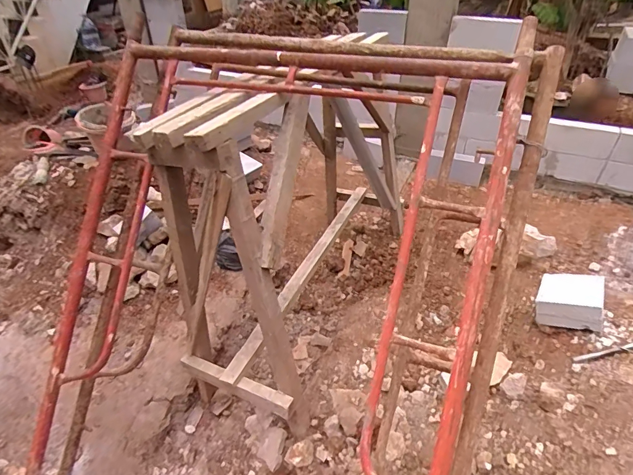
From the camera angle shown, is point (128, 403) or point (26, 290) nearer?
point (128, 403)

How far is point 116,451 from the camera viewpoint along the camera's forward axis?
4.869 ft

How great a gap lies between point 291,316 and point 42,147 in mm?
1707

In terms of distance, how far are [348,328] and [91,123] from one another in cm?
167.0

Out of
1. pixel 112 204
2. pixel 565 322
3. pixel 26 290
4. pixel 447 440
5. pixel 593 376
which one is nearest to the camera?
pixel 447 440

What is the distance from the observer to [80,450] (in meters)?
1.448

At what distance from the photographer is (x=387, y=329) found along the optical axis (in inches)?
39.12

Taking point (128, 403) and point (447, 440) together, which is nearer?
point (447, 440)

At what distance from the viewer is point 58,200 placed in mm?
2124

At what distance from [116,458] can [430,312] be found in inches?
55.46

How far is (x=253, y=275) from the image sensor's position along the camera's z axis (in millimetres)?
1167

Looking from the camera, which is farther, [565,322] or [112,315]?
[565,322]

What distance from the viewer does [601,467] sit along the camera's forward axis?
110.4 cm

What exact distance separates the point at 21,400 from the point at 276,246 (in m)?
1.304

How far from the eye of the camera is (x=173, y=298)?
1967mm

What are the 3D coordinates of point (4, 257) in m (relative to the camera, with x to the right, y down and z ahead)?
(-1.667, 0.107, 2.109)

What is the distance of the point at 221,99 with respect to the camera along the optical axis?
117.4 cm

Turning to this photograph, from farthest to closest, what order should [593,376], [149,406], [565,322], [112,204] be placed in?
[112,204], [149,406], [565,322], [593,376]

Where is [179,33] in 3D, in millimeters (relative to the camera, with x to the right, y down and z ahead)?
(-467, -699, 1349)

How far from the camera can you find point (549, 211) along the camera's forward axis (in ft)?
7.465

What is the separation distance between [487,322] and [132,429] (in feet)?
4.511

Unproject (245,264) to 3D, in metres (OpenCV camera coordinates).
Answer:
(-0.209, 0.080, 1.156)

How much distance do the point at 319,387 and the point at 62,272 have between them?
1.409m
